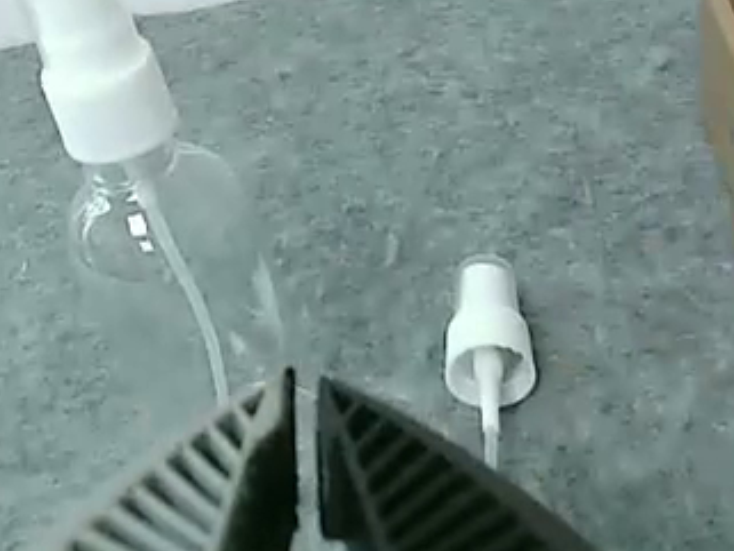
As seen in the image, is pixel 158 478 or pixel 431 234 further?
pixel 431 234

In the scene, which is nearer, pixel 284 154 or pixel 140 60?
pixel 140 60

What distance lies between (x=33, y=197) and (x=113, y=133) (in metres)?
0.246

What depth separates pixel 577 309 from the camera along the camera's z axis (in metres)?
0.359

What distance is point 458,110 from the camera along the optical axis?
18.46 inches

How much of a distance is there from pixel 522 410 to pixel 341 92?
0.224 metres

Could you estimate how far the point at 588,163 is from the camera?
16.66 inches

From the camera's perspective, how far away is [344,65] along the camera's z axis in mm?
519

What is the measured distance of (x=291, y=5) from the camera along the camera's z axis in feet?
1.863

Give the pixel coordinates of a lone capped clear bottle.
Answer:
(156,222)

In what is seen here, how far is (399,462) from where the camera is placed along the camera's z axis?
0.375 ft

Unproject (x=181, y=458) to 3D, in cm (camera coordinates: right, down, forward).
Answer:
(-2.0, 1.9, 11.1)

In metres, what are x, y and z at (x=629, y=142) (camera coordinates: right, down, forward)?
(0.110, -0.056, 0.428)

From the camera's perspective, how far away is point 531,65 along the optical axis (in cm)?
48.6

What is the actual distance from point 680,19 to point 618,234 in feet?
0.517

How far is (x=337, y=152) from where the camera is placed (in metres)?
0.466

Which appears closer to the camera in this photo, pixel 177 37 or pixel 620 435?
pixel 620 435

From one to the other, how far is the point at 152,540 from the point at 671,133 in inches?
14.45
